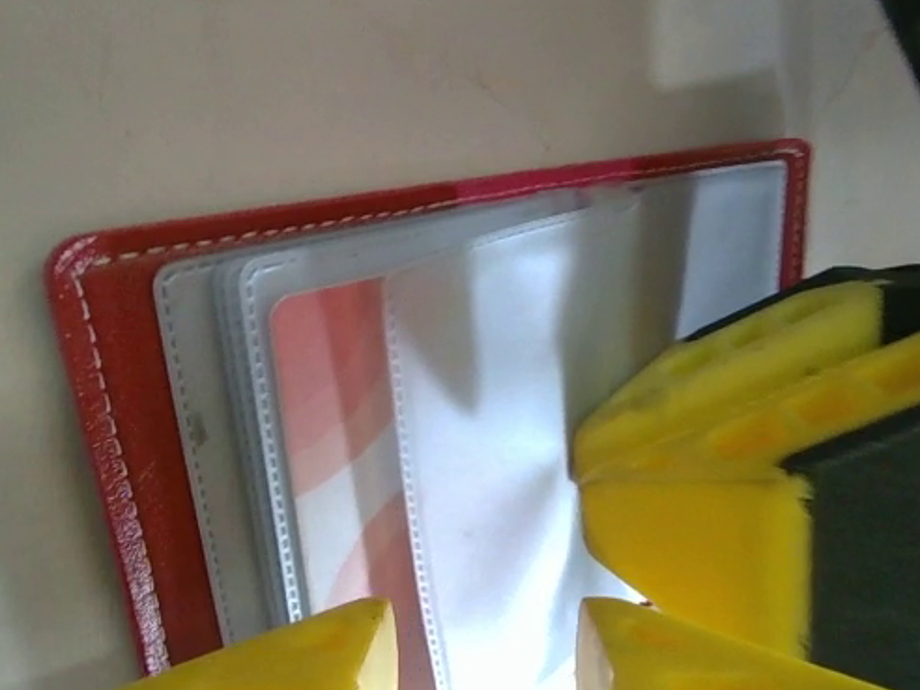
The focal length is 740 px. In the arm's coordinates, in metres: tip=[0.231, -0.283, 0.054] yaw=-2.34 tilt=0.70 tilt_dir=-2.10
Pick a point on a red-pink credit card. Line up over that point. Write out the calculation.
Red-pink credit card: pixel (333, 447)
Spot straight below the gripper: (361, 538)
Error right in the image: about -0.003 m
Error up in the image: about 0.016 m
Image right, in the arm's axes = (cos(yaw), sin(yaw)) = (cos(-2.34), sin(-2.34)) = (-0.696, -0.718)
Image up, in the arm's axes = (-sin(yaw), cos(yaw)) = (0.718, -0.696)
Move = error right * image right + error up * image up = -0.003 * (-0.696, -0.718) + 0.016 * (0.718, -0.696) = (0.014, -0.009) m
Goal = tip + move = (0.231, -0.283) + (0.014, -0.009) = (0.245, -0.292) m
Length of the move = sqrt(0.014^2 + (-0.009)^2) = 0.017 m
Already lined up (within 0.02 m)? 0.017 < 0.02, so yes
